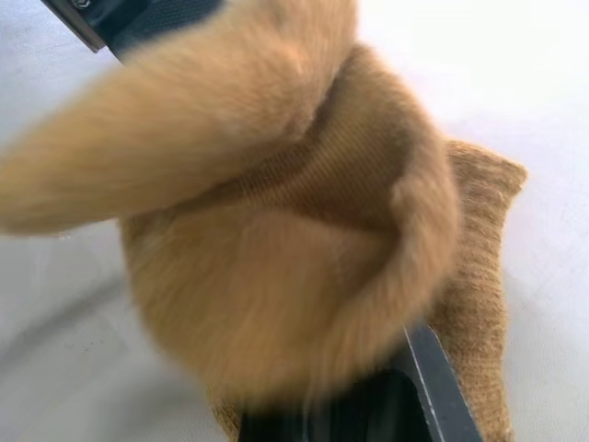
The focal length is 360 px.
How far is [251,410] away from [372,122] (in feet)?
0.18

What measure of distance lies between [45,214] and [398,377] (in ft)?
0.23

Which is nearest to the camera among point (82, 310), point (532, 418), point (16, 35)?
point (532, 418)

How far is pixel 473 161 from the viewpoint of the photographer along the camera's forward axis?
93 mm

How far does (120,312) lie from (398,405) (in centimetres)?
8.4

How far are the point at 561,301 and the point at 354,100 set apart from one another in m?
0.09

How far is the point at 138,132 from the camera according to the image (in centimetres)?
6.8

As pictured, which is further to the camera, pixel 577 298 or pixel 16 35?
pixel 16 35

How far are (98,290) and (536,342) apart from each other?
0.417 ft

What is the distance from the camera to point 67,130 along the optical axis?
0.07 m

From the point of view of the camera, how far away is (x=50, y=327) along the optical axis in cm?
10.7

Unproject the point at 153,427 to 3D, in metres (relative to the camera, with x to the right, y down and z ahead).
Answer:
(-0.034, 0.052, 0.090)

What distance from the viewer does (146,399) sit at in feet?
0.31

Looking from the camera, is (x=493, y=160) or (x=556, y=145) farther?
(x=556, y=145)

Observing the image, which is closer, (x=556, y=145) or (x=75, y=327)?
(x=75, y=327)

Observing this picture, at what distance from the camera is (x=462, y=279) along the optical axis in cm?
8.8

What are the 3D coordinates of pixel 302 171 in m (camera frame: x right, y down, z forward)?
(0.003, -0.010, 0.071)

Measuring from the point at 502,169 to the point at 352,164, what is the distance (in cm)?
5.1

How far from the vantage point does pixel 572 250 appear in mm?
112

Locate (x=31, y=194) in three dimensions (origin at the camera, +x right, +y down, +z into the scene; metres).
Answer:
(-0.046, -0.005, 0.065)

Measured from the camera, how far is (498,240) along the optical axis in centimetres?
9.6

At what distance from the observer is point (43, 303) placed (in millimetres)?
110

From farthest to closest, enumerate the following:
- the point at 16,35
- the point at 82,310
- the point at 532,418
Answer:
1. the point at 16,35
2. the point at 82,310
3. the point at 532,418
